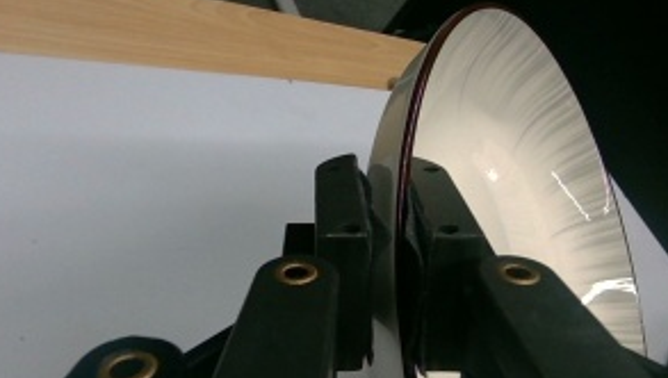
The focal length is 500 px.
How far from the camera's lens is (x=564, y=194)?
20.5 centimetres

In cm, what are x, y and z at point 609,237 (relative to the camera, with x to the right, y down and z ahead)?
(11.8, 2.1, 20.8)

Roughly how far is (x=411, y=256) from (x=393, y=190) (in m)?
0.02

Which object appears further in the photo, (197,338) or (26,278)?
(197,338)

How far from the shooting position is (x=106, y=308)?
0.646 ft

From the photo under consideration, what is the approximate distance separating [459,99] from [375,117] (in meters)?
0.20

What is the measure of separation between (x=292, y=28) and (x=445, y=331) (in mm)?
376

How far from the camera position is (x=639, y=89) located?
31.62 inches

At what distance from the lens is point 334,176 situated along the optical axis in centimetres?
10.8

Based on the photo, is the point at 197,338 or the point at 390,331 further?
the point at 197,338

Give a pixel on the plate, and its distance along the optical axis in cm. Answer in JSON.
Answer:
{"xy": [520, 174], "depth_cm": 20.0}

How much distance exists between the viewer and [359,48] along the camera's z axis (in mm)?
454

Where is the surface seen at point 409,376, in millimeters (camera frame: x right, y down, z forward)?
(14, 34, 87)

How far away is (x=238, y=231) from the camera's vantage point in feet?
0.83

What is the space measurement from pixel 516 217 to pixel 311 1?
1.59 meters

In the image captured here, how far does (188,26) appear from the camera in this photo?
352 millimetres

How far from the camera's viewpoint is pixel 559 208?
0.20 meters

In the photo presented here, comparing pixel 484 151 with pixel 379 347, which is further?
pixel 484 151
